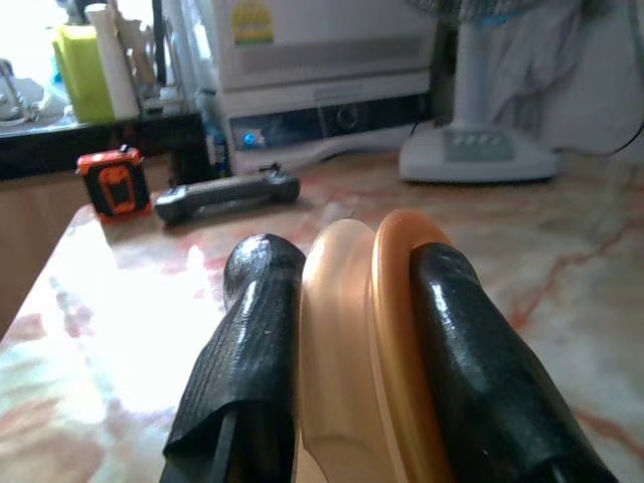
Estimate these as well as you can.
Give the range difference of the surface at (532, 207) relative to the surface at (290, 295). Give it in centimetres. Number only.
45.1
30 cm — is the surface at (85, 294) closer than that to the camera?
no
What is the direct line distance between the surface at (116, 58) and the surface at (347, 282) (centimetres)? Number only.
103.2
whats closer to the camera the surface at (143, 222) or the surface at (347, 282)
surface at (347, 282)
dist the surface at (532, 207) to the surface at (290, 295) (centimetres)? Number only.
53.2
what depth is the surface at (228, 370) at
Give it in centimetres. Number only.
5.9
